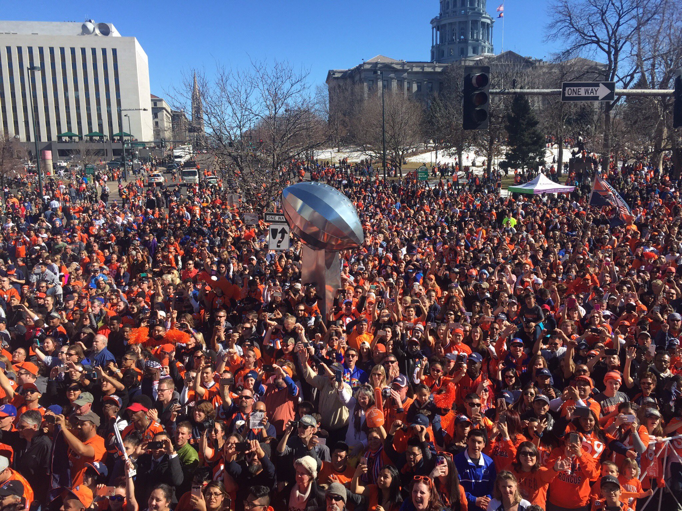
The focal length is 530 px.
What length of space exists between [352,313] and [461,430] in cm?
397

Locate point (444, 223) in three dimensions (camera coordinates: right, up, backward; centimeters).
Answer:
(349, 108, -1786)

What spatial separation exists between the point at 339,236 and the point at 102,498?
18.4ft

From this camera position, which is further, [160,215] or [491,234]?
[160,215]

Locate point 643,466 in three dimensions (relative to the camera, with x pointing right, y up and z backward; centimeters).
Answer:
(260, -182, -457)

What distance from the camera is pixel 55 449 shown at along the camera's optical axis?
14.9ft

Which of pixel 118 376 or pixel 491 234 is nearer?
pixel 118 376

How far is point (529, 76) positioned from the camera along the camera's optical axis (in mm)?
61062

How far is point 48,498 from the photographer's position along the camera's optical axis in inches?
177

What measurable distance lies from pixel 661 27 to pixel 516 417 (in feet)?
107

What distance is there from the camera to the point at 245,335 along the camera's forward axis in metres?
7.30

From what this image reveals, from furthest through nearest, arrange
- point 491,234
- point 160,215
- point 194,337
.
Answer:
point 160,215
point 491,234
point 194,337

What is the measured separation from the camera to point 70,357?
610 cm

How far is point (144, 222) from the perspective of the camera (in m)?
19.4

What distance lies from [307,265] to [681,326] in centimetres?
571

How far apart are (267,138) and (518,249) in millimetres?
10532

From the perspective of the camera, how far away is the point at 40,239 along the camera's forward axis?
48.8 feet

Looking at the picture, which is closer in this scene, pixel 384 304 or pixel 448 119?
pixel 384 304

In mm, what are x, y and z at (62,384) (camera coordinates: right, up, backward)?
(-3132, -1451, -5973)

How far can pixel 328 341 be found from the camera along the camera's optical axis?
22.0ft

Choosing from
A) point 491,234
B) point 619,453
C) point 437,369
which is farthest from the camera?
point 491,234

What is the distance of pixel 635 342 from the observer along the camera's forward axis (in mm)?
6414

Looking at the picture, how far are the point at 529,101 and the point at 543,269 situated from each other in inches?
1950
